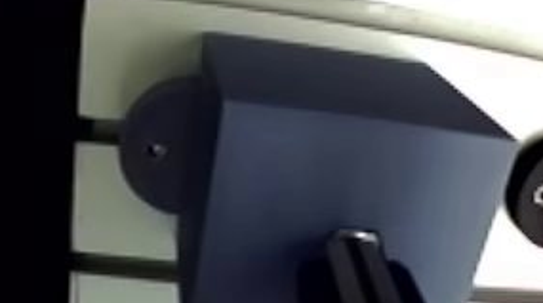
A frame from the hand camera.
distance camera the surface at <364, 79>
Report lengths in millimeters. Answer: 202
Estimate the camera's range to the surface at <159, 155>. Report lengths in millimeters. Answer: 228
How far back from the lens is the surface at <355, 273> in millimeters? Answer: 159
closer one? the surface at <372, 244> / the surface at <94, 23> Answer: surface at <372, 244>
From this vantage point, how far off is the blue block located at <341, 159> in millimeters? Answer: 171
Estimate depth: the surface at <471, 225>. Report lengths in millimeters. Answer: 184
